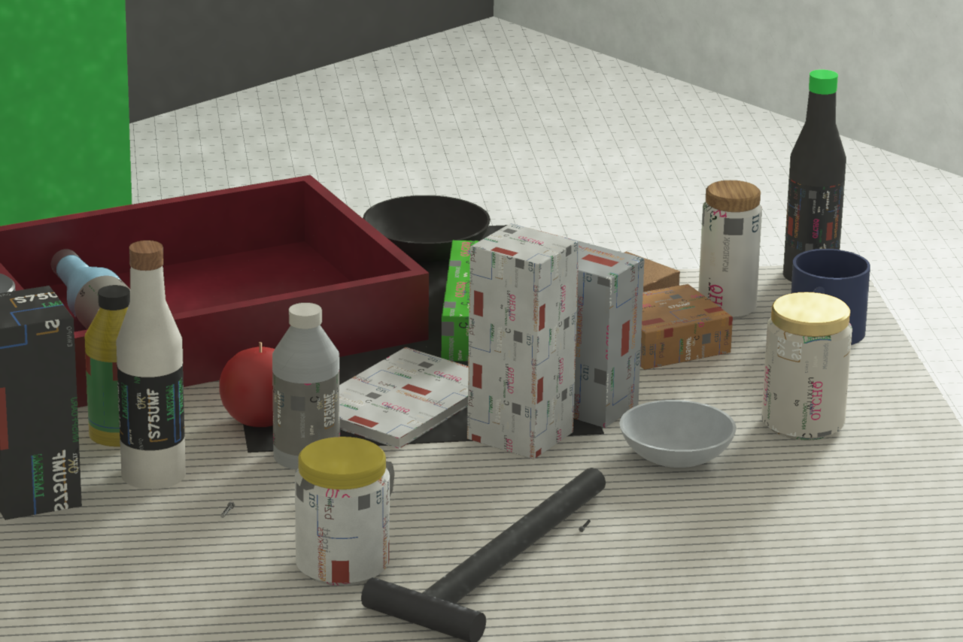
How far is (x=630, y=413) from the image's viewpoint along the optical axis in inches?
112.55

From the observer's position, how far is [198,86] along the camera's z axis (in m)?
6.157

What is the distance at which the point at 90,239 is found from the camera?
317.9 cm

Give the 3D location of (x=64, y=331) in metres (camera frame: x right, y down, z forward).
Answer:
(-0.371, 0.010, 2.656)

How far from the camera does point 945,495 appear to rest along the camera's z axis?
277.9 centimetres

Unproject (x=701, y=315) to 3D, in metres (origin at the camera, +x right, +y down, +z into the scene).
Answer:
(0.224, -0.006, 3.044)

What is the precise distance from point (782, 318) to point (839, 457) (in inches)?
5.67

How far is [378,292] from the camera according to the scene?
9.924ft

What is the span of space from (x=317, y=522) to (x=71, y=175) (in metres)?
2.891

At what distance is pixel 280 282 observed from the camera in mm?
3196

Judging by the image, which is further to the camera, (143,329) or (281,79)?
(281,79)

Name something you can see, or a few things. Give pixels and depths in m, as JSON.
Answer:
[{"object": "hammer", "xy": [479, 567], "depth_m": 2.595}, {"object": "bottle", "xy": [815, 176], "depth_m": 3.168}]

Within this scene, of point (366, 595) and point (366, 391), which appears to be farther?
point (366, 391)

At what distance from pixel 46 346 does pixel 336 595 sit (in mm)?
344

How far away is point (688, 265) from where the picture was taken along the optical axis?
17.830 feet

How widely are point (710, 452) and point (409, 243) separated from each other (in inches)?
21.66

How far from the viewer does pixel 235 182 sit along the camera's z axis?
5.774 meters

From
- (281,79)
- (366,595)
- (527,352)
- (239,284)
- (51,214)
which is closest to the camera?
(366,595)
